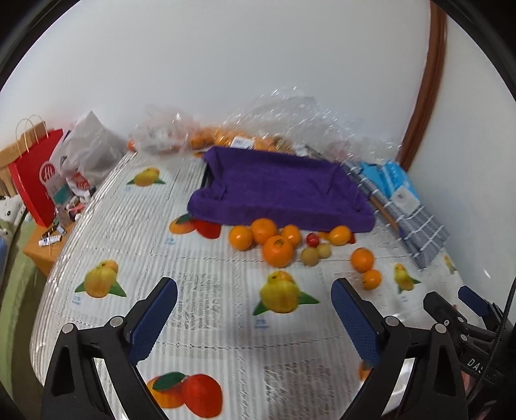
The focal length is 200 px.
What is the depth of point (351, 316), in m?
0.082
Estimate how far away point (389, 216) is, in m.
0.362
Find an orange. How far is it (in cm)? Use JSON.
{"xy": [278, 251], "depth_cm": 25.1}
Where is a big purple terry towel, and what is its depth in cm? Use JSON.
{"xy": [310, 194], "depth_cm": 39.9}
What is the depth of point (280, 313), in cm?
21.9
